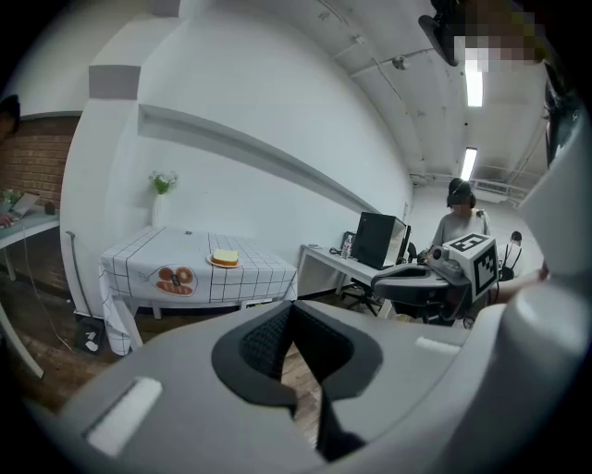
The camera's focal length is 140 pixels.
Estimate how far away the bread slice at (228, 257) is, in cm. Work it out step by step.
Real span ~ 9.9 cm
Endpoints: (212, 256), (238, 259)
Span in the image = sqrt((238 - 212)**2 + (259 - 256)**2) = 26 px
Depth = focal length * real span / span in the image = 140 * 9.9 / 26 = 53.3 cm
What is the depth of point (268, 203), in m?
1.011
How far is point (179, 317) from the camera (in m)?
0.790
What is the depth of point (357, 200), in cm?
166.1
